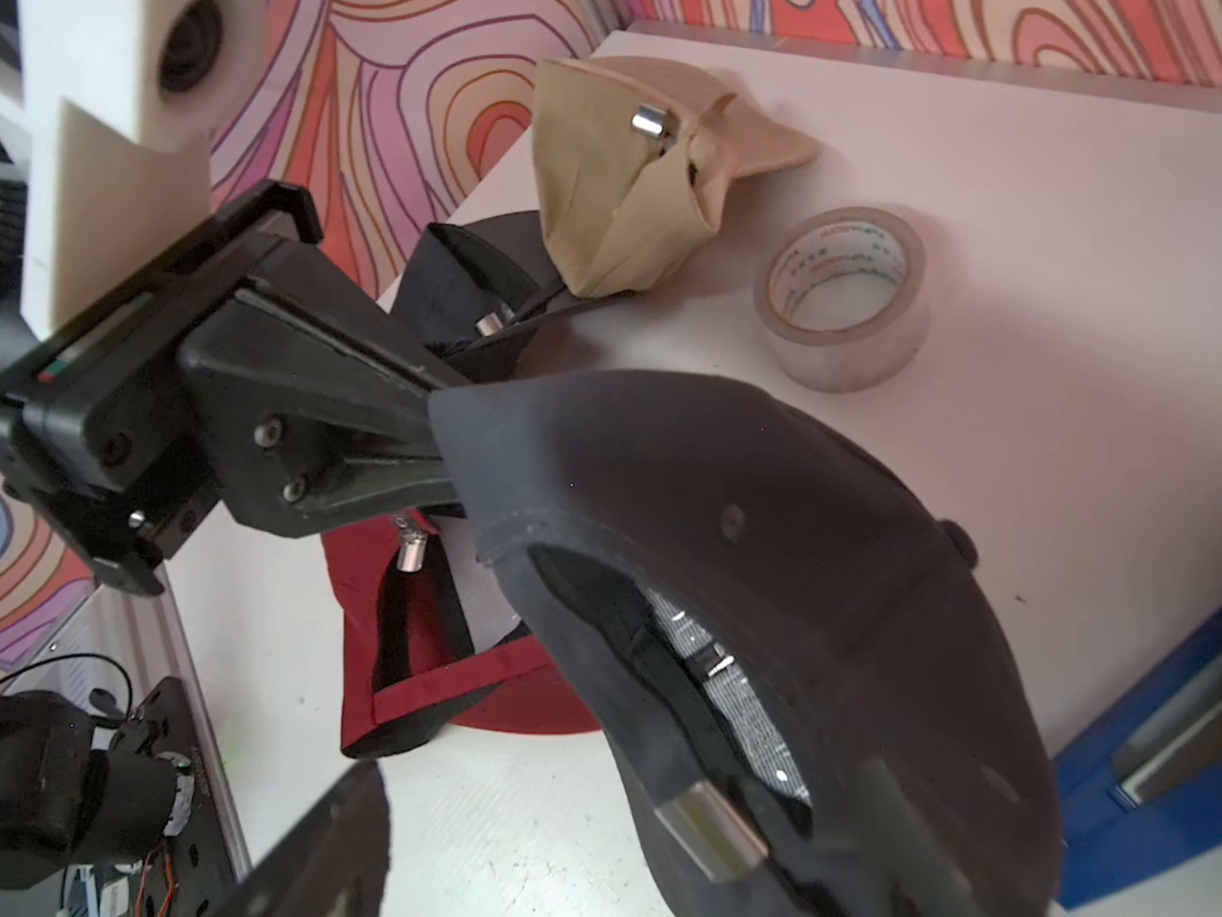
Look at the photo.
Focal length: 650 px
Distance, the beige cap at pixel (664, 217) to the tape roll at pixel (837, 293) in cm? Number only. 12.8
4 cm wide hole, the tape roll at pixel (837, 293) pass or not No
